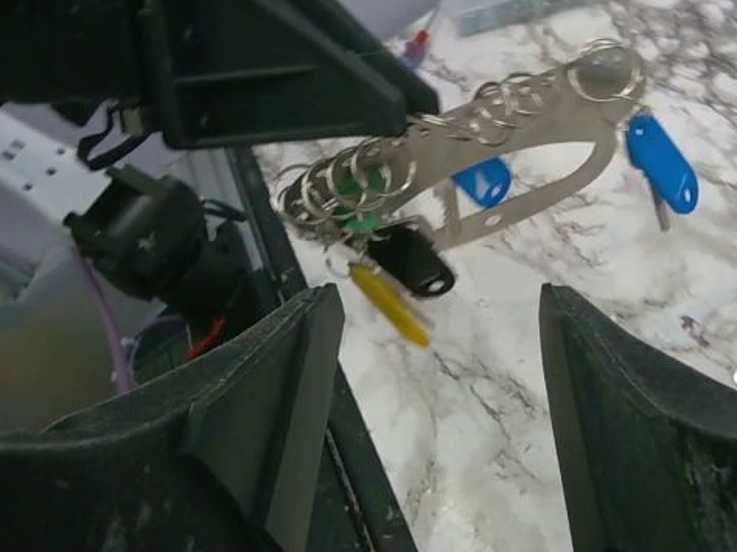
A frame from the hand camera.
In this gripper camera view, is the black-tagged key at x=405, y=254 too wide to fit between fingers that open to 0.04 metres? (Y/N) N
What camera-frame translation would place the yellow tag at x=370, y=285 exactly where the black-tagged key at x=405, y=254 is (left/right, up/down, forward/back)? In metres, please. 0.014 metres to the right, 0.012 metres up and 0.011 metres back
